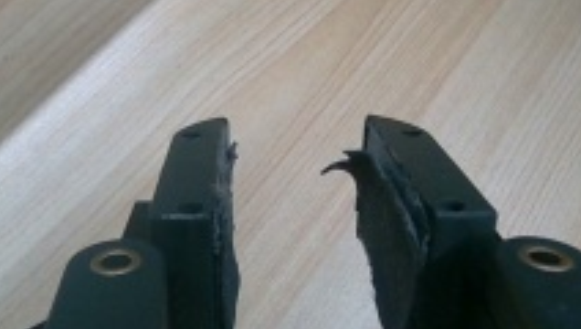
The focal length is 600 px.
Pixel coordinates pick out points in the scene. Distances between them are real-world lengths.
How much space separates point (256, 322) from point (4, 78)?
0.333 feet

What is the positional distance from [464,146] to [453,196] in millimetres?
128

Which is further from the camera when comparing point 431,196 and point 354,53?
point 354,53

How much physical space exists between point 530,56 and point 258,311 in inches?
5.59

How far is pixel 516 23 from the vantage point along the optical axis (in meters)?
0.23

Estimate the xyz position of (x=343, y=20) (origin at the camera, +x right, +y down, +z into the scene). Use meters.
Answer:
(0.018, -0.050, 0.211)

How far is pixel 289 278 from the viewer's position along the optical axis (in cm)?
17.0

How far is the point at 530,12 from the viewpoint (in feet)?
0.78

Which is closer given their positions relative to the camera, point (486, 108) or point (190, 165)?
point (190, 165)

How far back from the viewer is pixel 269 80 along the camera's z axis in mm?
193

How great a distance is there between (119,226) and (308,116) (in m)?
0.07

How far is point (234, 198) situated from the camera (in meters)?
0.17

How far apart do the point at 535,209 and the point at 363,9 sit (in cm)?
9.0

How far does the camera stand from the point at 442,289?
0.08m

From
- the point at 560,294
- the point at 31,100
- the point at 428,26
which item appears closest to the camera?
the point at 560,294

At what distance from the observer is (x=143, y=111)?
17.8 cm

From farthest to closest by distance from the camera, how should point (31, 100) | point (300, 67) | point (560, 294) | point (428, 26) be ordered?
point (428, 26)
point (300, 67)
point (31, 100)
point (560, 294)

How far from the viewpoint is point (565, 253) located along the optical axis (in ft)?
0.25

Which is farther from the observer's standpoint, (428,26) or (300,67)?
(428,26)

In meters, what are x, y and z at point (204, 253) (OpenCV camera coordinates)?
(-0.011, 0.011, 0.076)

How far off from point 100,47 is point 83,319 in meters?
0.14

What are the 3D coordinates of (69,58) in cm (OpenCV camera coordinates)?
(-6.7, -3.2, 17.7)

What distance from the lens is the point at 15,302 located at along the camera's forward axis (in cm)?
14.8
